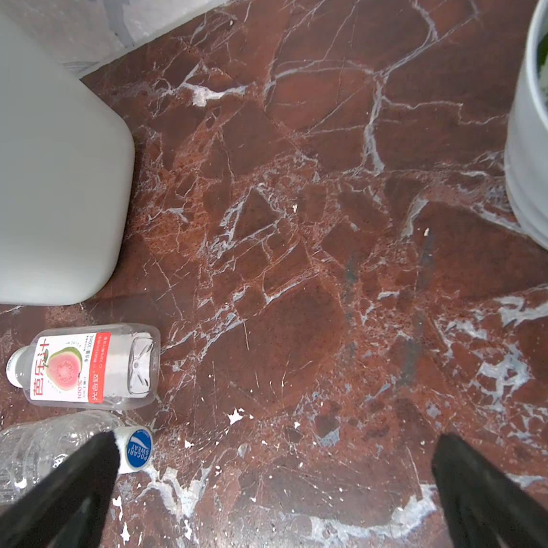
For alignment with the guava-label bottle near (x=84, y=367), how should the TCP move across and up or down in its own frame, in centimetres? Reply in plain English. The in-plane displacement from the gripper axis to the guava-label bottle near (x=84, y=367) amounts to 15.1 cm to the left and 10.4 cm down.
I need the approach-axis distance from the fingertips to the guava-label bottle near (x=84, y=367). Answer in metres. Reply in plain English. The approach-axis offset between the TCP and the guava-label bottle near (x=84, y=367) is 0.142 m.
